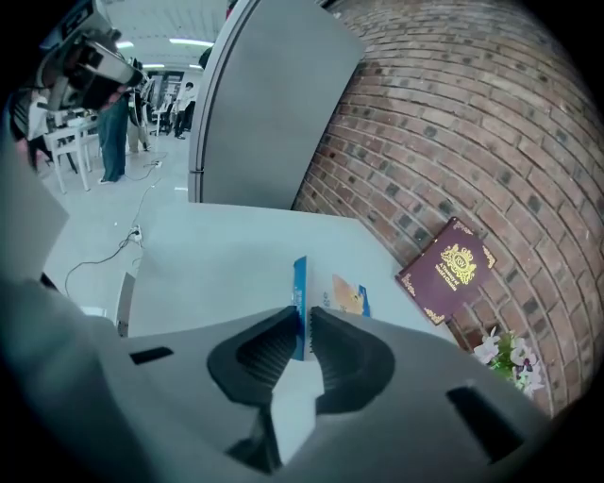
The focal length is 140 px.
* **Euclidean pixel x=209, y=145–pixel x=316, y=115 (m):** 0.463
* **Euclidean pixel x=204, y=157–pixel x=341, y=213 (m):** 0.615
* **Euclidean pixel x=285, y=230–pixel x=429, y=298 (m):** 0.367
* **pixel x=204, y=157 observed depth (m):** 0.443
* **depth to pixel x=306, y=246 (m):** 0.293
* **pixel x=429, y=298 depth estimate (m):** 0.243
